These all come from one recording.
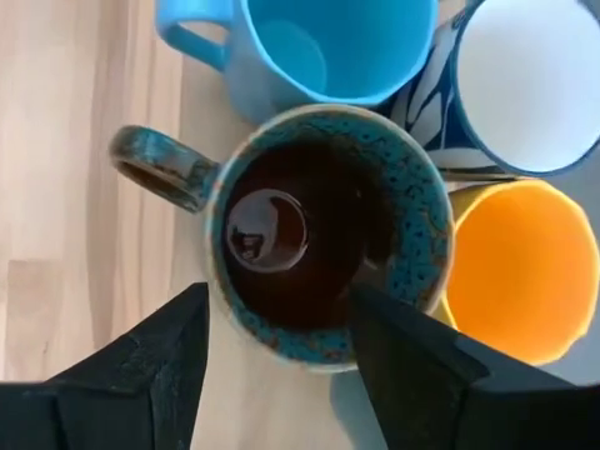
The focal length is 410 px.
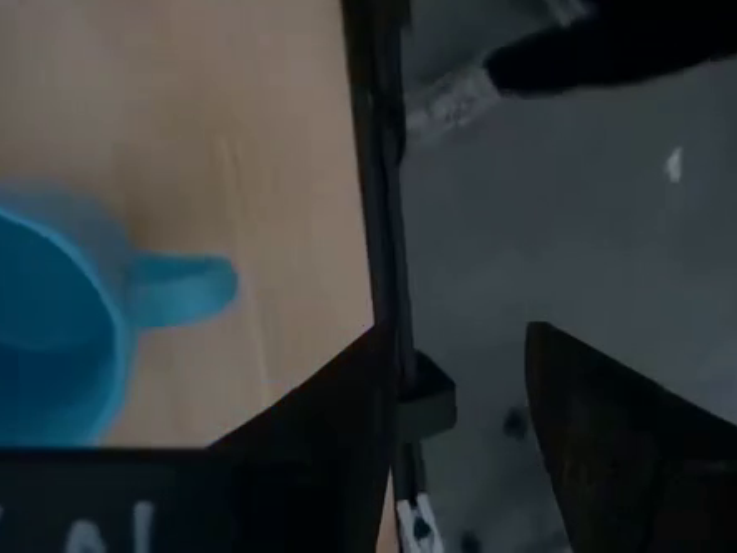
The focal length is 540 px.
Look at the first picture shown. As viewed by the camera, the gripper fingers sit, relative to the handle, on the right.
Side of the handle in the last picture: left.
